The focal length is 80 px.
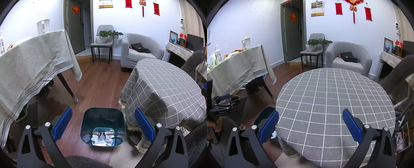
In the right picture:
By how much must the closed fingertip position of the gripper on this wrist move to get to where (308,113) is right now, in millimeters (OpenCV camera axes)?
(-5, 37, 83)

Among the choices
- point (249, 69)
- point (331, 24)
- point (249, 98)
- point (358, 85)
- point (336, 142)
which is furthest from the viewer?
point (331, 24)

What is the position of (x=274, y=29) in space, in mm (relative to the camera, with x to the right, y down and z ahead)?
(-1001, -1604, 1603)

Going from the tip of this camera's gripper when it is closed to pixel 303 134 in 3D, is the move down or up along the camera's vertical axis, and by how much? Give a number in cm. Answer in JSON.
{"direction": "down", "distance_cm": 7.3}

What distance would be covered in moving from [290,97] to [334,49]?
3.949 ft

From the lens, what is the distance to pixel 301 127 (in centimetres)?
17.7

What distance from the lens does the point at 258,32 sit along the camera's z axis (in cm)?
124.5

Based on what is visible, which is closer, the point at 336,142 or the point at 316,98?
the point at 336,142

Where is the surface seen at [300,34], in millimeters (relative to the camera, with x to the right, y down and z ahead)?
(-374, -1947, 2481)

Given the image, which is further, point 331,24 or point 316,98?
point 331,24

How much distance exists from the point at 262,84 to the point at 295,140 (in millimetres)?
819

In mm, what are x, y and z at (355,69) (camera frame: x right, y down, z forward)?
(635, -252, 980)

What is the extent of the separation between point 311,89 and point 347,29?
5.265 ft

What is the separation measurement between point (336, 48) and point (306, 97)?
1296 mm

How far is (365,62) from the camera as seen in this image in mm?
857

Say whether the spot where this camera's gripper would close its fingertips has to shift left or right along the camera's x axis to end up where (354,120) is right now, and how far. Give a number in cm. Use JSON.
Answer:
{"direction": "right", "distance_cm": 5.1}

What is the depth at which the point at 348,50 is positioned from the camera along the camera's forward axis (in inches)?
50.36

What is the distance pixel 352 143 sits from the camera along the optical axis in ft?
0.42

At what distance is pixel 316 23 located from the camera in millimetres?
1349

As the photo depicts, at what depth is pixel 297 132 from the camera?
0.16m

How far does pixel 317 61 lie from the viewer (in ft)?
4.58

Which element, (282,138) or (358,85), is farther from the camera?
(358,85)

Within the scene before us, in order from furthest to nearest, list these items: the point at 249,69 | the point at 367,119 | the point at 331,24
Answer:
the point at 331,24, the point at 249,69, the point at 367,119

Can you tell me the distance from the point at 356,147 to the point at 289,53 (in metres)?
2.74

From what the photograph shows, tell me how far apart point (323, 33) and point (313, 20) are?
0.42 metres

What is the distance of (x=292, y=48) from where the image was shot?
2.44 metres

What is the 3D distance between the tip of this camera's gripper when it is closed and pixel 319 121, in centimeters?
8.3
